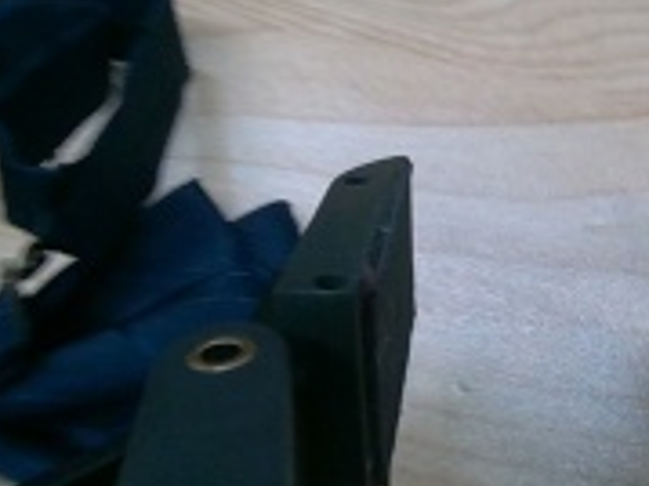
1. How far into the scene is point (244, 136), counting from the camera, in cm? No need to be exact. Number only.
15
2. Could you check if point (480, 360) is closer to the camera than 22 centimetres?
yep
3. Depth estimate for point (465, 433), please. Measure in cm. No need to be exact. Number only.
12
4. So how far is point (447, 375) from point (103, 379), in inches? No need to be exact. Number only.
2
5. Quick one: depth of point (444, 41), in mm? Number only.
154
